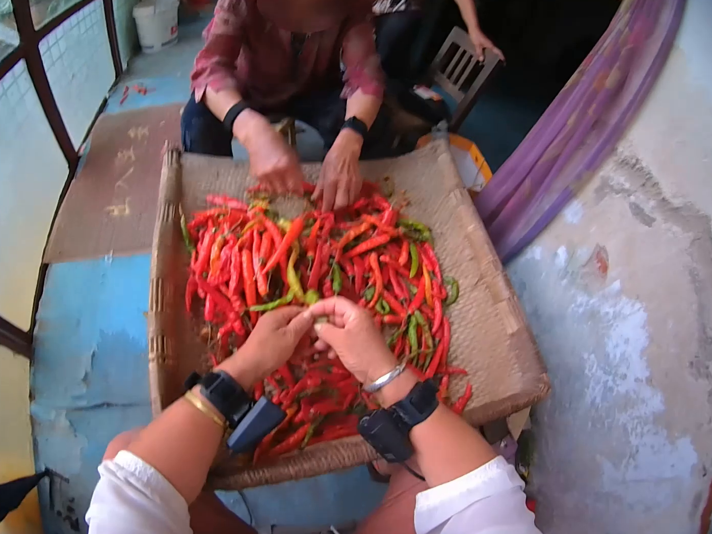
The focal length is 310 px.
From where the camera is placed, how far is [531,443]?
27.26 inches

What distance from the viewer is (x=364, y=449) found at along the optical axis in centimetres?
33.1

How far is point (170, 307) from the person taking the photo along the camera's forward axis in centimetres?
37.2

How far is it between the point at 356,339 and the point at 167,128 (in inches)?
49.37

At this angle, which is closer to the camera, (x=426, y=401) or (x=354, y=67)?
(x=426, y=401)

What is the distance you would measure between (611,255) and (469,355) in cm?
38.9

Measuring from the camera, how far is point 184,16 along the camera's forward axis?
1363mm

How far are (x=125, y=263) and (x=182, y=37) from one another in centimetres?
179.2

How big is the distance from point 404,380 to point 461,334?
269mm

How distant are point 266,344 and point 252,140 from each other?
34.0 centimetres

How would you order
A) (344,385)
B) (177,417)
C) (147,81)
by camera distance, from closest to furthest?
(177,417), (344,385), (147,81)

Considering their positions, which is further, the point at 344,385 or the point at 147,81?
the point at 147,81

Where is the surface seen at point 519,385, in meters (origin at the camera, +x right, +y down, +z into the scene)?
(0.281, 0.196, 0.451)

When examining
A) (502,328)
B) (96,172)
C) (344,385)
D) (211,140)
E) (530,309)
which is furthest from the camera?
(96,172)

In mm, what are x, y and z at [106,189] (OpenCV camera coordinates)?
(-891, -285, 842)

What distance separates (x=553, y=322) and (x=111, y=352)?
1.14 meters

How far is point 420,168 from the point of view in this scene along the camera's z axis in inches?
28.30

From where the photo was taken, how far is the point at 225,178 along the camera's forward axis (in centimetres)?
58.9

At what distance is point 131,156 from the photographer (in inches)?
36.93

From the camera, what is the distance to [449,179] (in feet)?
2.17

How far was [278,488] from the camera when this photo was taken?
1.910 feet

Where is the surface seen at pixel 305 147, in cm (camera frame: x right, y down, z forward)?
(-18.4, -45.6, 112.0)
